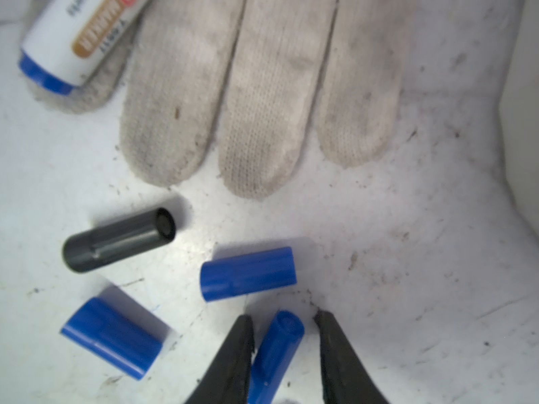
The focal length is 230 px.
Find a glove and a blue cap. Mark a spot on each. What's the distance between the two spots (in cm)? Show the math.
Glove: at (234, 63), depth ~ 7.3 cm
Blue cap: at (97, 327), depth ~ 8.6 cm
Difference across the image ~ 10.2 cm
Depth difference = 8.6 - 7.3 = 1.3 cm
Distance = sqrt(difference across the image**2 + depth difference**2) = sqrt(10.2**2 + 1.3**2) = 10.3 cm
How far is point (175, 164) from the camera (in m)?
0.079
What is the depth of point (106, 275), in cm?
9.2
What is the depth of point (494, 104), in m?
0.082
